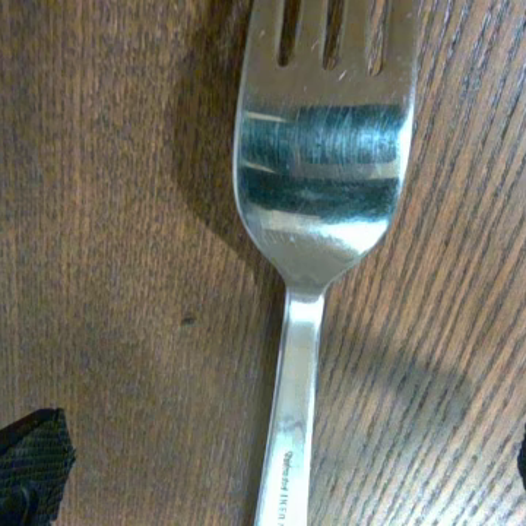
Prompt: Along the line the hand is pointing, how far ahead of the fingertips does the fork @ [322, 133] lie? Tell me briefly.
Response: Along the gripper's pointing direction, the fork @ [322, 133] lies ahead of the fingertips by 0.8 cm.

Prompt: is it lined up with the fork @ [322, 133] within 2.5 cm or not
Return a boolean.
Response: False

